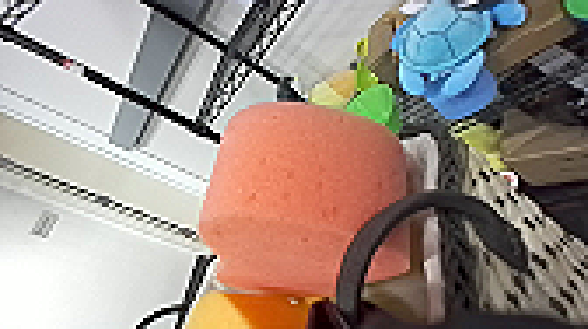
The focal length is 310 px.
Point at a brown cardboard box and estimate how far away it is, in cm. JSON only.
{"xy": [544, 145], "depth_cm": 68.4}
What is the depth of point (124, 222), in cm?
266.9
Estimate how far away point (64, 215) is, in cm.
250.9
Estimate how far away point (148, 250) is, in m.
2.778
